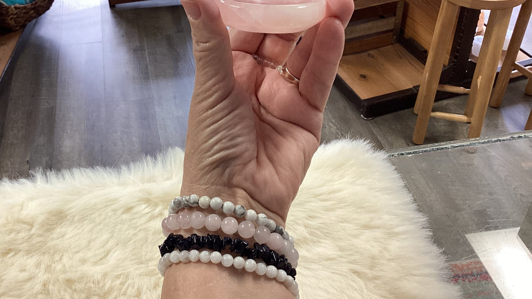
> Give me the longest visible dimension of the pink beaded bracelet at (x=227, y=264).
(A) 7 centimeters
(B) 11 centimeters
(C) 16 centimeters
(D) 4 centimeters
A
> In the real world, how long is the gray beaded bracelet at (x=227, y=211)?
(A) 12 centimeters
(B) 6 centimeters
B
